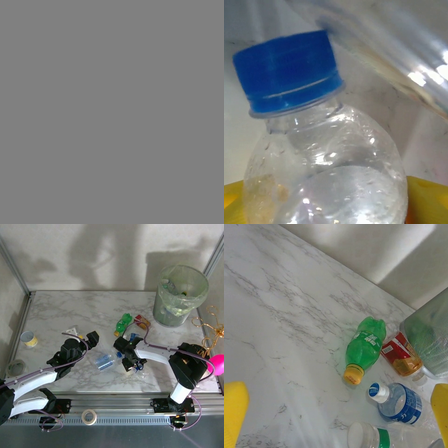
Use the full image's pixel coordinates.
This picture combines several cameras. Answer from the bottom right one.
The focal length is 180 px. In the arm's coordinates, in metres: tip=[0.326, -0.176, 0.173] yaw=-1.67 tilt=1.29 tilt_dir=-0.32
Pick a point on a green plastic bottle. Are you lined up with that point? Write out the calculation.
Green plastic bottle: at (365, 346)
Spot straight below the gripper: (247, 437)
Gap right in the image ≈ 0.136 m
Gap up in the image ≈ 0.153 m
Image right, in the arm's axes = (cos(yaw), sin(yaw)) = (cos(-1.67), sin(-1.67)) = (-0.099, -0.995)
Image up, in the arm's axes = (-sin(yaw), cos(yaw)) = (0.995, -0.099)
Move = gap right * image right + gap up * image up = 0.136 * (-0.099, -0.995) + 0.153 * (0.995, -0.099) = (0.139, -0.150) m
Goal = tip + move = (0.326, -0.176) + (0.139, -0.150) = (0.465, -0.326) m
Length of the move = sqrt(0.139^2 + (-0.150)^2) = 0.205 m
Lined up (within 0.02 m)? 0.205 >= 0.02, so no
